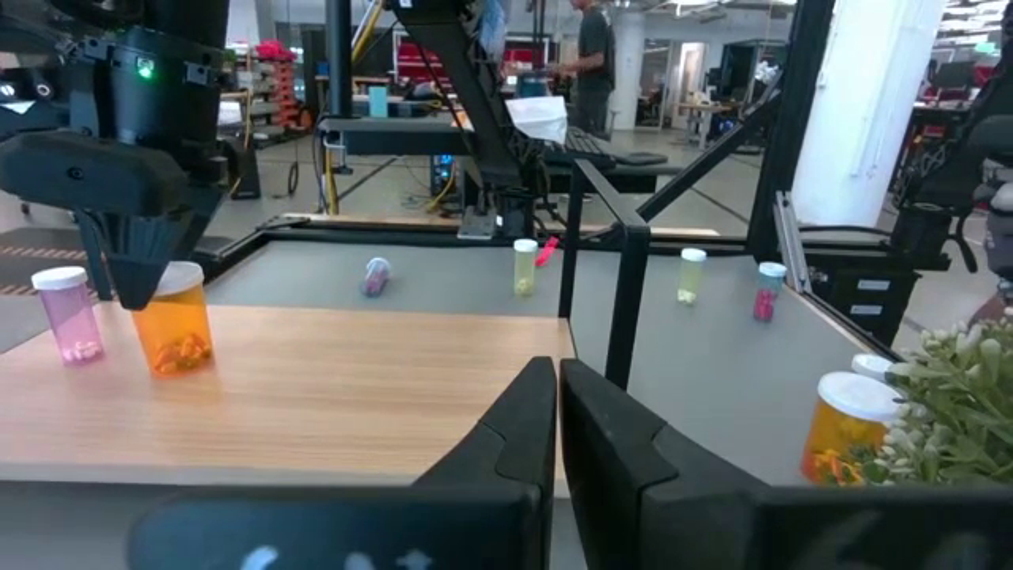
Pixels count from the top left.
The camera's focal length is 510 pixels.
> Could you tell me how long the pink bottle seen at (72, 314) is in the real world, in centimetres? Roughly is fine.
Approximately 7 cm.
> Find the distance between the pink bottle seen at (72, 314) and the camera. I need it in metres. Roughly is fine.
Estimated at 0.35 m.
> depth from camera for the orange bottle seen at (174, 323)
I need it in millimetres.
Its depth is about 342 mm.
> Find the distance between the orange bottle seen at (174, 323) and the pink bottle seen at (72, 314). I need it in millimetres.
Somewhere around 74 mm.
